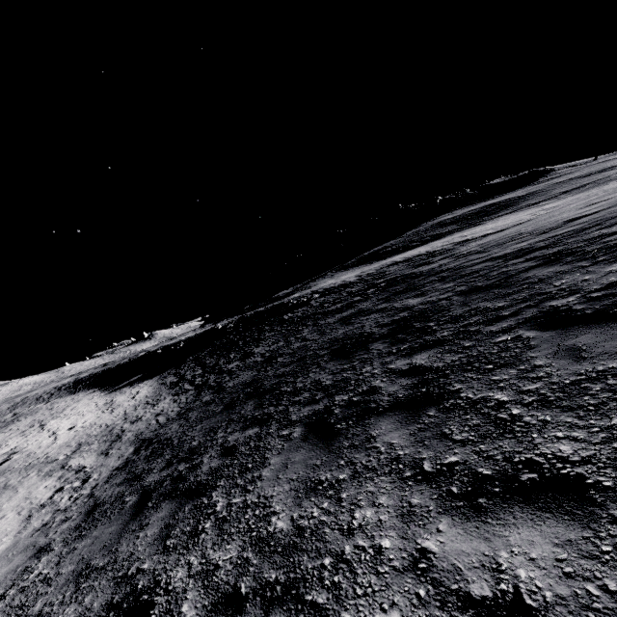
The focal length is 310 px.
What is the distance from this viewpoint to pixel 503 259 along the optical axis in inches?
401

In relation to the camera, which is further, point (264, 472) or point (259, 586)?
point (264, 472)

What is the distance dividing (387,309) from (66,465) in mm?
14067

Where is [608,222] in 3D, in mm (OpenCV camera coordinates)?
(8198, -2355, 8422)

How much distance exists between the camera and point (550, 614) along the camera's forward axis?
5.29 ft

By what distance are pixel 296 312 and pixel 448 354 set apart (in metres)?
20.2

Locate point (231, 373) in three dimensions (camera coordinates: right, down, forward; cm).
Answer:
(-399, 338, 1605)

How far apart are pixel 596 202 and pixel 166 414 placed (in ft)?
68.8

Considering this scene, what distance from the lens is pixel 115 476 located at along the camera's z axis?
9.41m

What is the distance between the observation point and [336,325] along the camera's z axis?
14102 mm

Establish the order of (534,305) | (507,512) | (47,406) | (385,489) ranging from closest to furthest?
(507,512) → (385,489) → (534,305) → (47,406)

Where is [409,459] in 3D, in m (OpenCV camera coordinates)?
(1.12, 1.68, 3.43)

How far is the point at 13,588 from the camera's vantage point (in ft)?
17.4

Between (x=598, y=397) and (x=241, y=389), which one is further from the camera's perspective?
(x=241, y=389)

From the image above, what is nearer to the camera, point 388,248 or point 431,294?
point 431,294

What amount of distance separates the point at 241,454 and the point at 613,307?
6408mm

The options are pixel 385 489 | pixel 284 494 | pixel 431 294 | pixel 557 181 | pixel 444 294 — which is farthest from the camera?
pixel 557 181

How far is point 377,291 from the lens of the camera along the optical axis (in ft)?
57.7

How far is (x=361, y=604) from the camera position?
215cm

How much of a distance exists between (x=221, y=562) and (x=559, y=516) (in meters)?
3.23

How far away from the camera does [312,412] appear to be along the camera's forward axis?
619 cm

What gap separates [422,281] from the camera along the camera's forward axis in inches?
538

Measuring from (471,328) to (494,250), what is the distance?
869cm
